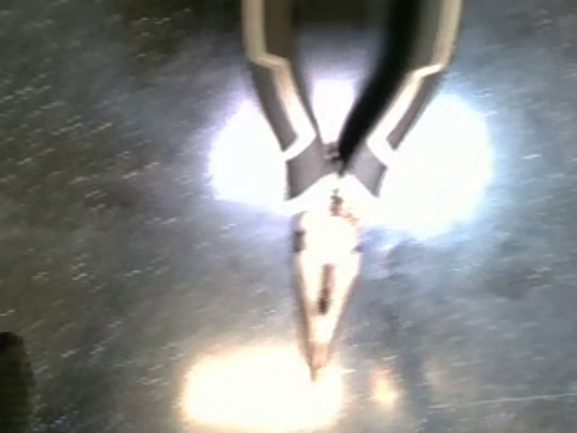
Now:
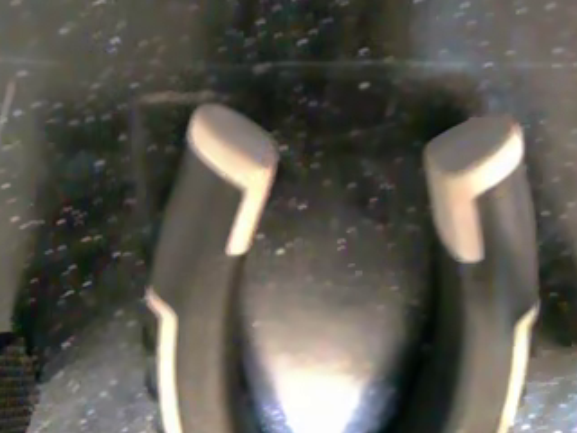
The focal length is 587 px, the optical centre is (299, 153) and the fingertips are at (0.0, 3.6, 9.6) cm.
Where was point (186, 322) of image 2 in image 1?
out of view
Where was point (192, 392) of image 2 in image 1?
[270, 9]
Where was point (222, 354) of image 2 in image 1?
out of view
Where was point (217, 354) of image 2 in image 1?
out of view
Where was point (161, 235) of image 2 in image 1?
out of view
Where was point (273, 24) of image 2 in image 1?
out of view
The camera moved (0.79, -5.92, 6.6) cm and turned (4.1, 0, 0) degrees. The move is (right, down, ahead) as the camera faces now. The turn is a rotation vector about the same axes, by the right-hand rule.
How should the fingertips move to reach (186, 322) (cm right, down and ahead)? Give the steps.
Match in image 1: out of view, so can't triangulate
Estimated depth ≈ 7.9 cm
Right of the camera = (x - centre x) × depth / focal length = (186 - 299) × 7.9 / 587 = -1.5 cm
Down from the camera = (y - centre y) × depth / focal length = (322 - 153) × 7.9 / 587 = 2.3 cm
Offset = (right, down, depth) - fingertips = (-1.5, 2.3, 7.9) - (0.0, 3.6, 9.6) = (-1.5, -1.3, -1.7) cm
Between the fingers? no
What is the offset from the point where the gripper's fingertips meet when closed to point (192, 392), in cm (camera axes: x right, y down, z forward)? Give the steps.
Match in image 1: (270, 9)
Lens distortion: small
Corrected for the turn = (270, 9) rotated by (-4.1, 0, 0) degrees = (270, 53)
Disparity in y = 53 - 392 = -339 px
Pixels from centre = 53 - 153 = -100 px
Depth = (focal length × move down - pixels from centre × move ahead) / disparity = (587 × (-5.92) - (-100) × 6.6) / (-339) = (-3475.04 - (-660)) / (-339) = -2815.04 / (-339) = 8.3 cm
Right of the camera = (x - centre x) × depth / focal length = (192 - 299) × 8.3 / 587 = -1.5 cm
Down from the camera = (y - centre y) × depth / focal length = (392 - 153) × 8.3 / 587 = 3.4 cm
Offset = (right, down, depth) - fingertips = (-1.5, 3.4, 8.3) - (0.0, 3.6, 9.6) = (-1.5, -0.2, -1.3) cm
Between the fingers? yes
